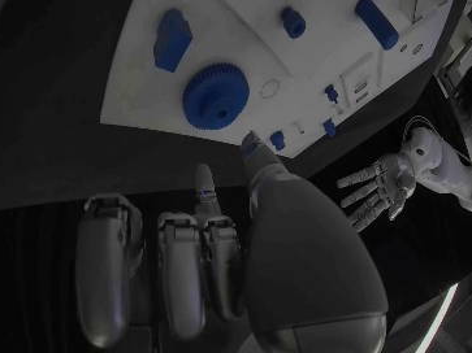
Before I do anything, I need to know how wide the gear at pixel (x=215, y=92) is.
Something like 5.7 cm.
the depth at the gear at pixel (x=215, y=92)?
About 12.7 cm.
